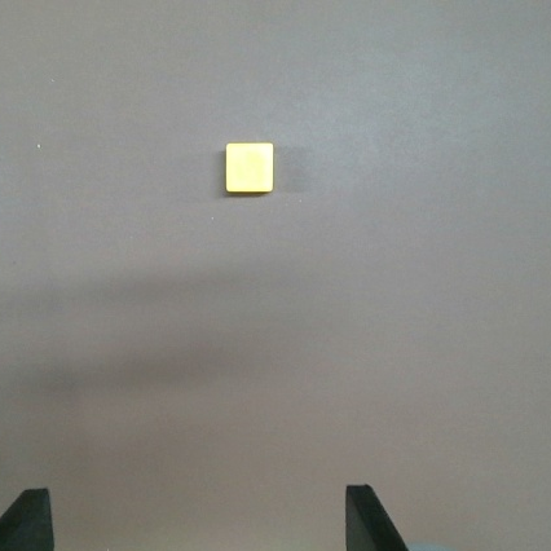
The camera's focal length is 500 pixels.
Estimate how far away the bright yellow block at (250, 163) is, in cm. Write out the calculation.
Actual span: about 5.0 cm
Opposite edges: (250, 144), (250, 192)
Span in pixels = 192 - 144 = 48 px
Distance from the camera = focal length * actual span / span in pixels = 500 * 5.0 / 48 = 52.1 cm
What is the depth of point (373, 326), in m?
0.613
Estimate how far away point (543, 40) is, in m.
0.533
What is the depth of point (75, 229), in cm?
60.2
